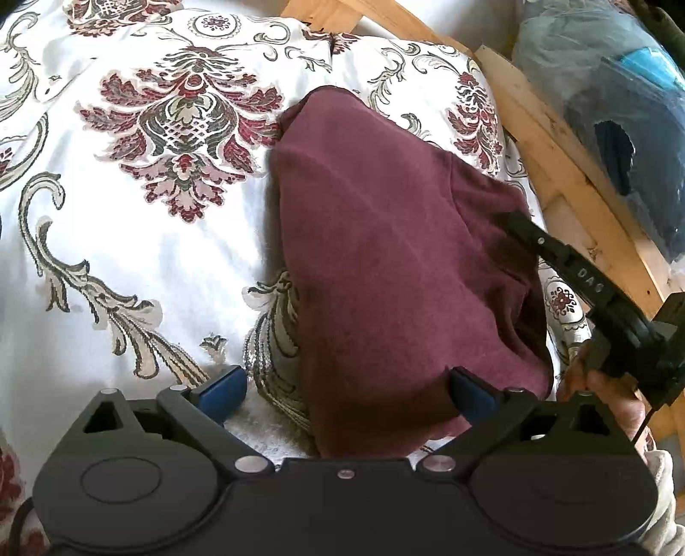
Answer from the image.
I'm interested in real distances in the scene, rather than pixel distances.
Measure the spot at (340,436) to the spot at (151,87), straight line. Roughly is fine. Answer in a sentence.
The distance separating the spot at (340,436) and the spot at (151,87) is roughly 27 centimetres.
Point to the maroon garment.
(385,265)
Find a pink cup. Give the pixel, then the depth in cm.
I don't see the pink cup anywhere in the frame.
